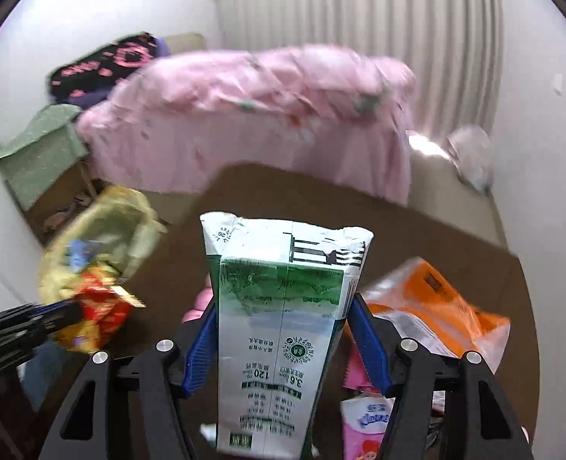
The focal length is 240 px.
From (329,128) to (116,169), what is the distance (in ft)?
3.775

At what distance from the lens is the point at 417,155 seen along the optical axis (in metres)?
1.596

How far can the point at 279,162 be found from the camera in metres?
0.488

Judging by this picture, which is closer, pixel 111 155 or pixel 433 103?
pixel 111 155

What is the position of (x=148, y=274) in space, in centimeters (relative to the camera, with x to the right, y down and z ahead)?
(-14.8, 4.7, 22.7)

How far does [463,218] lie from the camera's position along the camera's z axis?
104.7 cm

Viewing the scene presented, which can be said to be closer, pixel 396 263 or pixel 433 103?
pixel 396 263

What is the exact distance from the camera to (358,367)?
161 millimetres

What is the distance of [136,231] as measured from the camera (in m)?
0.392

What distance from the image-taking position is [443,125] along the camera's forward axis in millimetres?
1537

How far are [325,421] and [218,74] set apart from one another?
0.716m

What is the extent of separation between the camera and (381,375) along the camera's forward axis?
63 millimetres

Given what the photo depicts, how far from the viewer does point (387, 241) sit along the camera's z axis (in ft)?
0.907

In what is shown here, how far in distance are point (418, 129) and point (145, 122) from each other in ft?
6.636

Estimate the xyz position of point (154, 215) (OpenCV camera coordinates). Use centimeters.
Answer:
(-18.7, -2.3, 31.0)

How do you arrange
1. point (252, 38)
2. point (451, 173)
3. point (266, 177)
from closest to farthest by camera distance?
point (266, 177) → point (451, 173) → point (252, 38)

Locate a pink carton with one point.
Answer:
(363, 438)

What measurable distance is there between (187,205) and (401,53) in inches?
77.72
